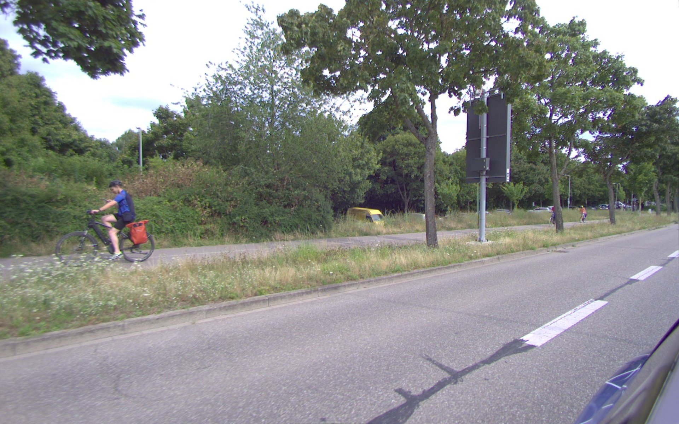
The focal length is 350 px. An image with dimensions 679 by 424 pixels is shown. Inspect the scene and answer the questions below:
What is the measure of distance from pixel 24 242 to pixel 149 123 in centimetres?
1676

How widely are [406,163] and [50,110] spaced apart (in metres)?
31.4

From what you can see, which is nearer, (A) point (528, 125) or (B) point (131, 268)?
(B) point (131, 268)

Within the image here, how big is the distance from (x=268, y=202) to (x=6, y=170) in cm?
891

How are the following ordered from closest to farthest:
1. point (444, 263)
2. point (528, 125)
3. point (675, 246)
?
point (444, 263), point (675, 246), point (528, 125)

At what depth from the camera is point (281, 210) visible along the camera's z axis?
560 inches

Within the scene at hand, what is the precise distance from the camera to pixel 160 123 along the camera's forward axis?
2365cm

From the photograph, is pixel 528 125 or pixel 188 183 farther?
pixel 528 125

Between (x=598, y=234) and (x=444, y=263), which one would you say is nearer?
(x=444, y=263)

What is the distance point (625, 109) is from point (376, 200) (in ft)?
96.0

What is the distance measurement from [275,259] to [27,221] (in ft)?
23.6

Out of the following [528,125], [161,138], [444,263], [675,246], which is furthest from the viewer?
[161,138]

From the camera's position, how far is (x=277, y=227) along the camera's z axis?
13.8m

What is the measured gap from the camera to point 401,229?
59.8 feet

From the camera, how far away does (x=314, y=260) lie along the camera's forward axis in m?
8.01

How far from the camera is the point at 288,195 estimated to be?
15.2 m

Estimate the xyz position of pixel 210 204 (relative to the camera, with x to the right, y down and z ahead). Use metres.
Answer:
(-4.49, -0.13, 12.64)

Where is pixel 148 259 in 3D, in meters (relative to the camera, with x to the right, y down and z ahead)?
(-4.43, 1.18, 8.31)

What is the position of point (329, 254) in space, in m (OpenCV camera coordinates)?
(-0.15, 1.16, 9.03)

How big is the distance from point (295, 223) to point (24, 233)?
27.4 ft

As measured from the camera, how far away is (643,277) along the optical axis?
25.3 feet

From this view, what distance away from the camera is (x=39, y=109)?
76.6ft

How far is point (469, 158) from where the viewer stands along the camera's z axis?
550 inches
